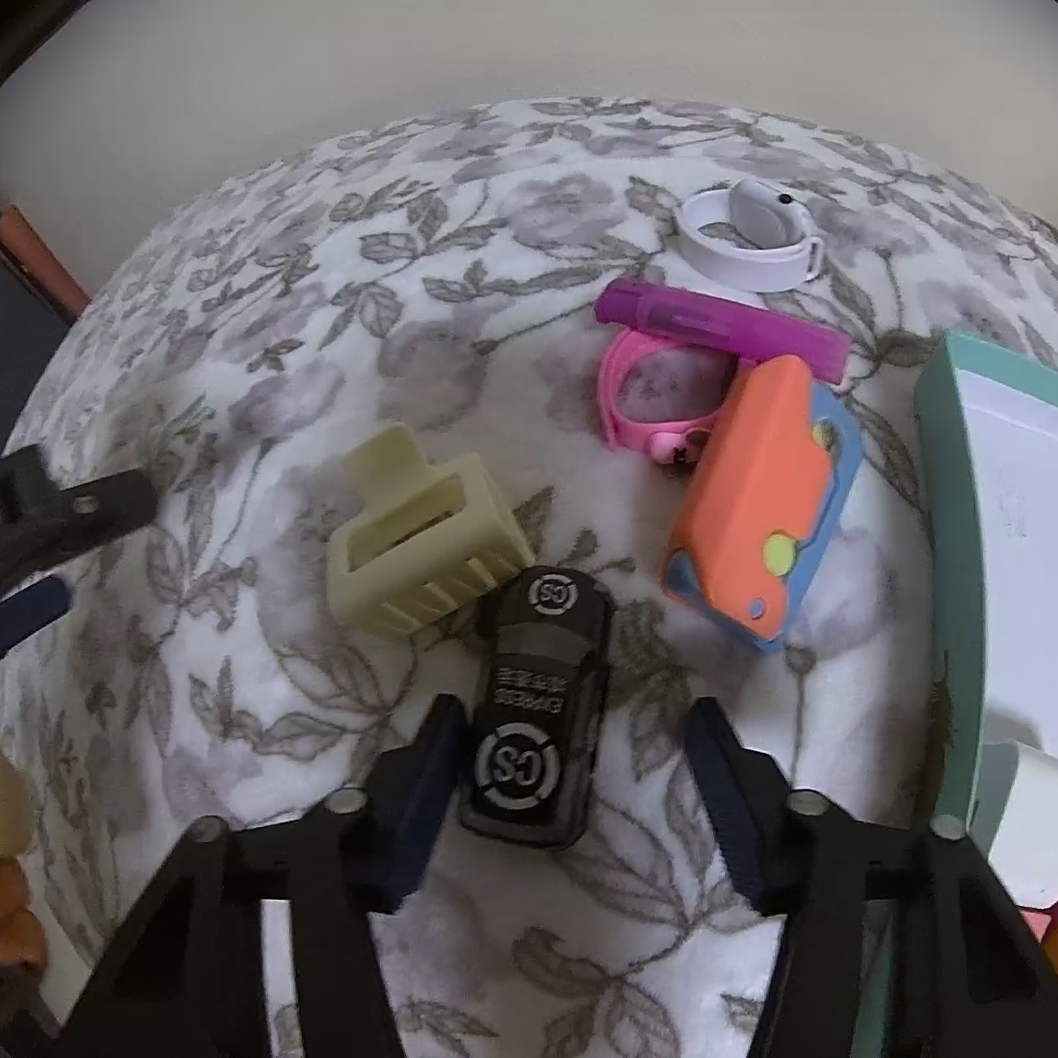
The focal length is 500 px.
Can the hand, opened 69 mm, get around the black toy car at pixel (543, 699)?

Yes

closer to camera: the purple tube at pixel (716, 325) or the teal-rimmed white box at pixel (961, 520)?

The teal-rimmed white box

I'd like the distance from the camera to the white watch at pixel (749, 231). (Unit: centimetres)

17.2 cm

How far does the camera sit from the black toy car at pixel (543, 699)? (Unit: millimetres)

112 mm

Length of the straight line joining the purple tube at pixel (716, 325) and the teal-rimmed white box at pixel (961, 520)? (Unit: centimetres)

9.0 cm

